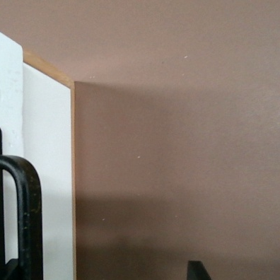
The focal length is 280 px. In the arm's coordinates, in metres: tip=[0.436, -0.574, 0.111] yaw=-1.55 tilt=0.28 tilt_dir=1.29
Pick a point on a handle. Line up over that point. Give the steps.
Handle: pixel (29, 212)
Spot straight below the gripper: (147, 231)
Gap right in the image: about -0.026 m
Gap up in the image: about 0.044 m
Image right, in the arm's axes = (cos(yaw), sin(yaw)) = (cos(-1.55), sin(-1.55)) = (0.021, -1.000)
Image up, in the arm's axes = (-sin(yaw), cos(yaw)) = (1.000, 0.021)
Move = gap right * image right + gap up * image up = -0.026 * (0.021, -1.000) + 0.044 * (1.000, 0.021) = (0.043, 0.027) m
New position = tip + move = (0.436, -0.574) + (0.043, 0.027) = (0.479, -0.547) m
Distance to move = sqrt(0.043^2 + 0.027^2) = 0.051 m
Lined up before the move (within 0.02 m)? 0.051 >= 0.02, so no
